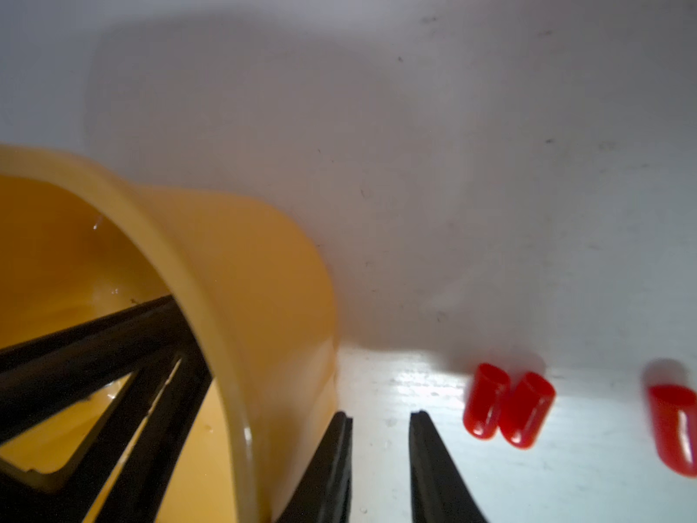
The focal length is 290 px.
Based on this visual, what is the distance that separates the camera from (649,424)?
0.088 m

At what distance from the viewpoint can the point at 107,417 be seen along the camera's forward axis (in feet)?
0.302

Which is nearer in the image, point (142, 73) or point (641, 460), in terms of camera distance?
point (641, 460)

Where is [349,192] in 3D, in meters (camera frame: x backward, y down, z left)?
(-0.109, -0.024, -0.001)

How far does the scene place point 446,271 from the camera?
0.334 feet

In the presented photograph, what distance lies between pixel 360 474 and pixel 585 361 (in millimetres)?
103

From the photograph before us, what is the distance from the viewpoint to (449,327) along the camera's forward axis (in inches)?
4.16

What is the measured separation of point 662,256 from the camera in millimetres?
78

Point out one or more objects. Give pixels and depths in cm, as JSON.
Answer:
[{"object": "white table", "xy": [545, 181], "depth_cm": 8.5}]

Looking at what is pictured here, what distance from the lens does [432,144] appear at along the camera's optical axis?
0.095 m

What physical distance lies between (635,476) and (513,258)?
82 mm

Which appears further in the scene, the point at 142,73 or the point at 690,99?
the point at 142,73

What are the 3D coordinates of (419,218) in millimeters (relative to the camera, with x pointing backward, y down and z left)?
(-102, -14, -25)

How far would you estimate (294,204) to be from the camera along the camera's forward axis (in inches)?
4.66

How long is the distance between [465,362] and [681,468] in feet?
0.219

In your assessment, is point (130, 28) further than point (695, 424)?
Yes

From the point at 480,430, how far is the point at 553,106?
101 mm

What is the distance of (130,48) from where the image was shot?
13.2cm
